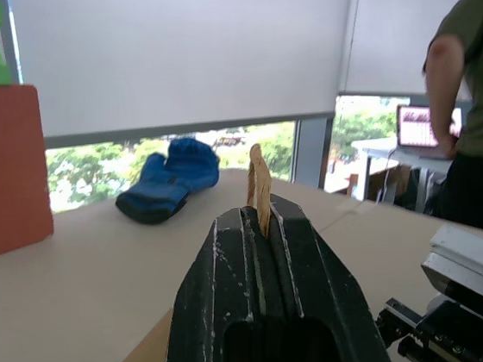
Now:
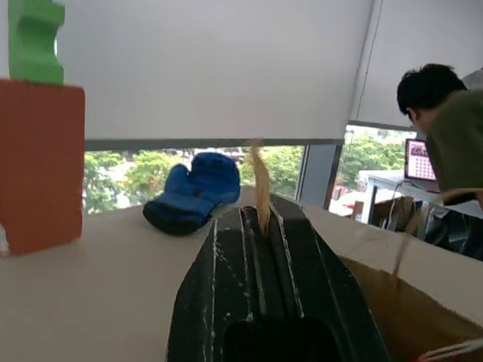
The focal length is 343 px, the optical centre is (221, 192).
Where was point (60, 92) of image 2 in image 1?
[9, 93]
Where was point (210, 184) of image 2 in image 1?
[187, 170]
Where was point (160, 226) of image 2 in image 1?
[134, 216]
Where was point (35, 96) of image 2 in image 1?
out of view
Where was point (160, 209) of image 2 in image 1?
[134, 200]
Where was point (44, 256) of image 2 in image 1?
[15, 256]
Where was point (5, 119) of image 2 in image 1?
out of view
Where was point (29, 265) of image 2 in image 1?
out of view
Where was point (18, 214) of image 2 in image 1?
out of view
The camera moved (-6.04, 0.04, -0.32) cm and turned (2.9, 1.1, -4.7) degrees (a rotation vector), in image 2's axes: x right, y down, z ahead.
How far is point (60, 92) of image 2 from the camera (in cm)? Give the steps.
Match in image 1: (9, 93)
Lens distortion: small
Corrected for the turn = (9, 93) rotated by (-2.9, -1.1, 4.7) degrees = (11, 93)
Disparity in x = 11 - 60 = -49 px
Pixels from centre = 11 - 221 = -210 px
Depth = (focal length · move right - pixels from centre · move ahead) / disparity = (343 · (-6.04) - (-210) · (-0.32)) / (-49) = (-2071.72 - 67.2) / (-49) = -2138.92 / (-49) = 43.7 cm
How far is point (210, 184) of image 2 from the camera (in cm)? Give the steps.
Match in image 1: (187, 170)
Lens distortion: small
Corrected for the turn = (187, 170) rotated by (-2.9, -1.1, 4.7) degrees = (182, 184)
Disparity in x = 182 - 210 = -28 px
Pixels from centre = 182 - 221 = -39 px
Depth = (focal length · move right - pixels from centre · move ahead) / disparity = (343 · (-6.04) - (-39) · (-0.32)) / (-28) = (-2071.72 - 12.48) / (-28) = -2084.2 / (-28) = 74.4 cm
